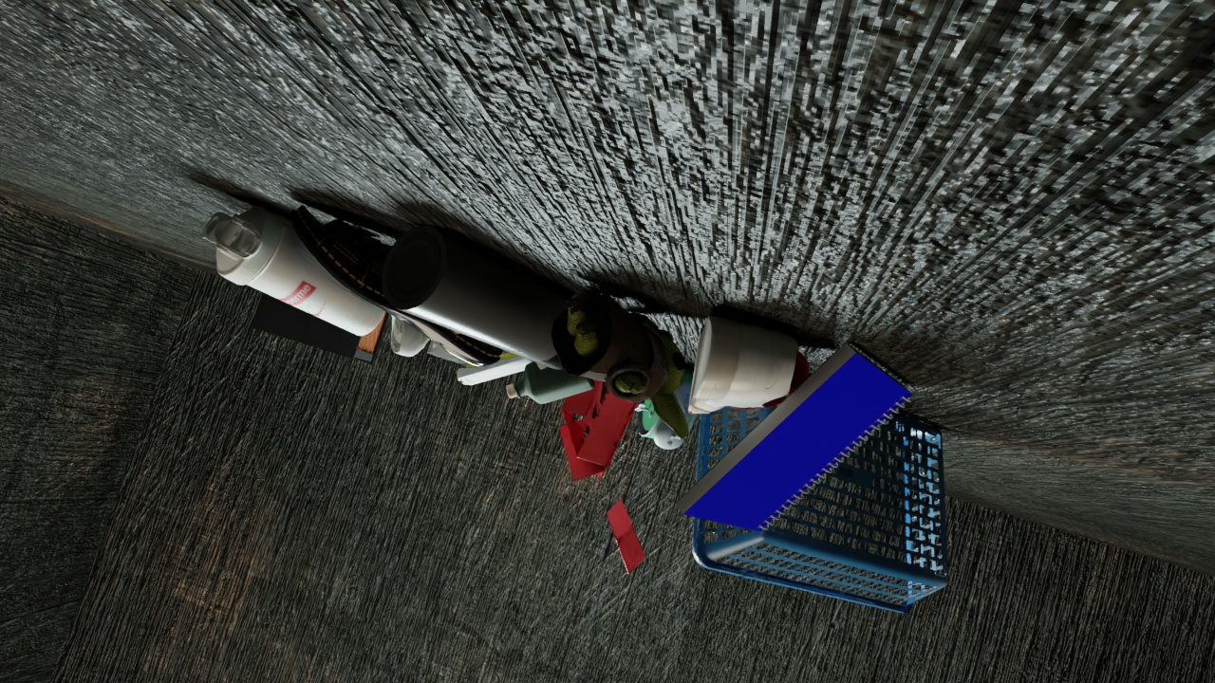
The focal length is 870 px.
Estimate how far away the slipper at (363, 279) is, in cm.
93.5
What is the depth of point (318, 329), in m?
1.18
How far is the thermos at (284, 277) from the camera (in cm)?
106.5
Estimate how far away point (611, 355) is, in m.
0.82
